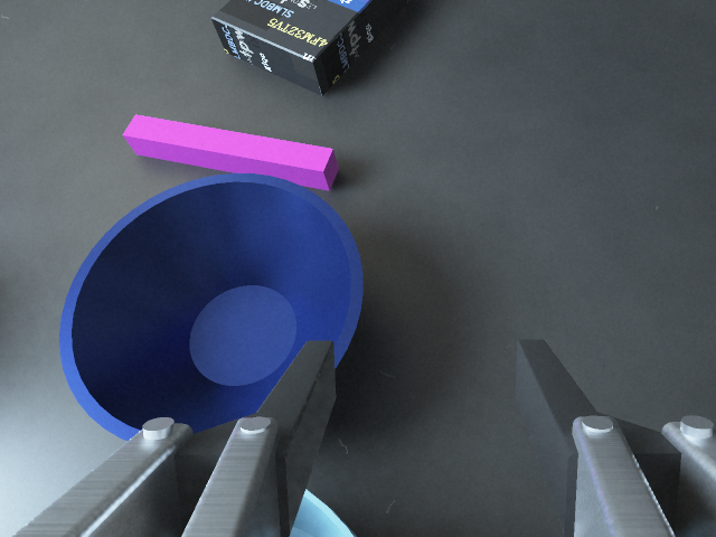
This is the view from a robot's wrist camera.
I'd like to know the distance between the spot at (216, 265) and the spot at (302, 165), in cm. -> roughly 5.8 cm
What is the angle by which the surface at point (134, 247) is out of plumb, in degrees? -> roughly 37 deg
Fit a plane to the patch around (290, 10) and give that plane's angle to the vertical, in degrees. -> roughly 90 deg
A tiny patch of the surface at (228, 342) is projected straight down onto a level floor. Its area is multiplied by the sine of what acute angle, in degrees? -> roughly 90 deg
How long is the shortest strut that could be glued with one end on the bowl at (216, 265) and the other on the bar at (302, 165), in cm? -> roughly 3.1 cm
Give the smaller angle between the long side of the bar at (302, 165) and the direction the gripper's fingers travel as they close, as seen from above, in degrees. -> roughly 16 deg
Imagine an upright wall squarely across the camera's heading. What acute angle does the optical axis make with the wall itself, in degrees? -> roughly 30 deg
